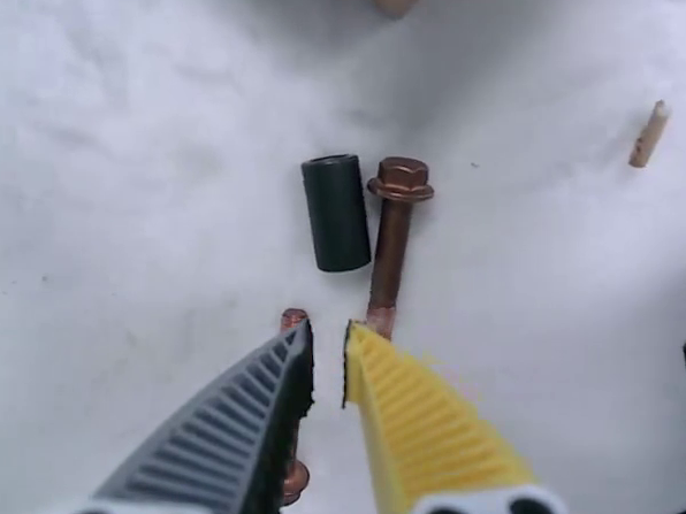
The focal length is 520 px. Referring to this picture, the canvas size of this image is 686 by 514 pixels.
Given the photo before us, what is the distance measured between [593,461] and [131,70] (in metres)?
0.210

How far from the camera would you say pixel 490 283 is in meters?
0.177

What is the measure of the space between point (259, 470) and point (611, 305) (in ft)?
0.459

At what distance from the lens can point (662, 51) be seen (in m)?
0.155

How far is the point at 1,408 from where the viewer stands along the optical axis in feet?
0.650

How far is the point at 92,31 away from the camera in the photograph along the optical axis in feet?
0.523

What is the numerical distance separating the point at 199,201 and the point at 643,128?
0.143m

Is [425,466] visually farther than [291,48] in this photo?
No

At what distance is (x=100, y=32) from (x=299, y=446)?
6.14 inches

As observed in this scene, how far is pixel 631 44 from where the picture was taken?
15.5 cm

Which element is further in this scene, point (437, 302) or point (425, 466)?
point (437, 302)

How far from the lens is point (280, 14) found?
0.513ft

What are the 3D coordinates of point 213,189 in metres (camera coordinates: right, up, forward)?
(-0.043, 0.022, 0.172)

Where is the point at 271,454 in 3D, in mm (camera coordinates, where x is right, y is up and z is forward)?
(-13, -35, 93)

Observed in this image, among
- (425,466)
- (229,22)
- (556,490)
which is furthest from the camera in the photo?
(556,490)

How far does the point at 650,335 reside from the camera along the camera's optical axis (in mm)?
179

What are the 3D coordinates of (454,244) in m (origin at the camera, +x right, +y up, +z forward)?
(0.037, 0.004, 0.173)

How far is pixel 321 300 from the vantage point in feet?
0.593

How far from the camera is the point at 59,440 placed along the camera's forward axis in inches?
7.91

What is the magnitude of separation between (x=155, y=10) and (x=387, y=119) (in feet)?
0.251

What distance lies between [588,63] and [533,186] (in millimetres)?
39

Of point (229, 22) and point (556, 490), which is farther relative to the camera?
point (556, 490)

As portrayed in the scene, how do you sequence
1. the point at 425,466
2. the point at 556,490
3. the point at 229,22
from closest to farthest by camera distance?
the point at 425,466 → the point at 229,22 → the point at 556,490
